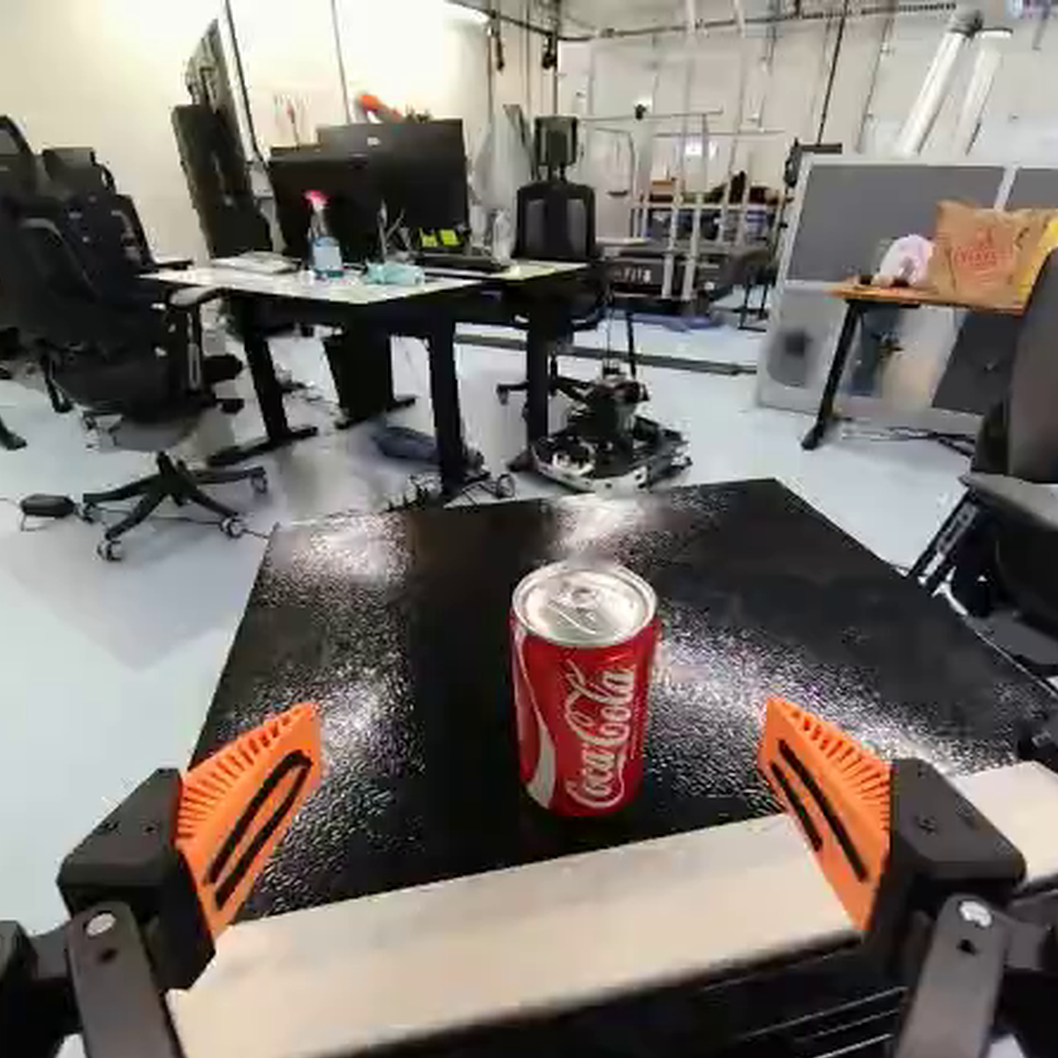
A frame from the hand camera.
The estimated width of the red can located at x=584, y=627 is 5.1 cm.
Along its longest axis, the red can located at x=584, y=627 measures 10.9 cm.
